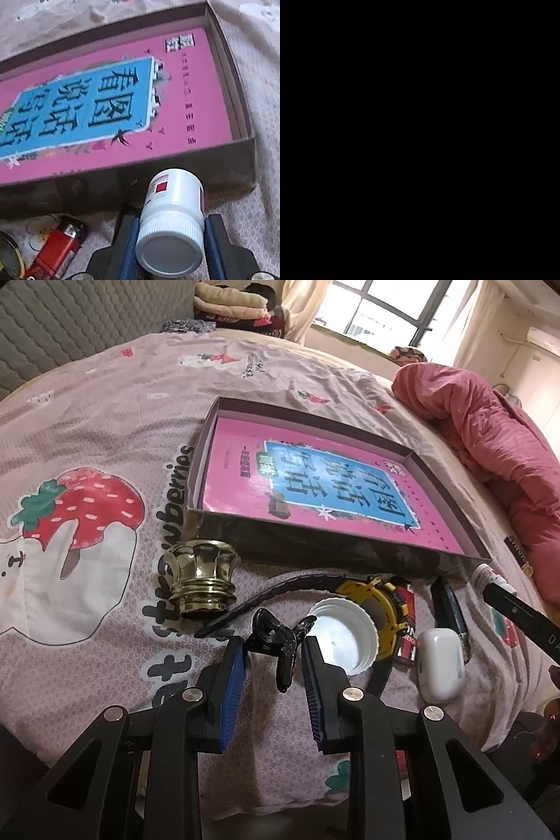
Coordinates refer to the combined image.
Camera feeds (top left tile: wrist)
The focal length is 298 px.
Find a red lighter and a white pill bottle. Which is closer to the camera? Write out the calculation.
Red lighter: pixel (53, 257), depth ≈ 16.5 cm
White pill bottle: pixel (174, 222), depth ≈ 10.1 cm
Depths: 10.1 < 16.5
Closer to the camera: white pill bottle
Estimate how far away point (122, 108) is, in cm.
24.2
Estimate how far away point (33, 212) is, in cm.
18.9
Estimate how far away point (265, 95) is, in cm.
20.7
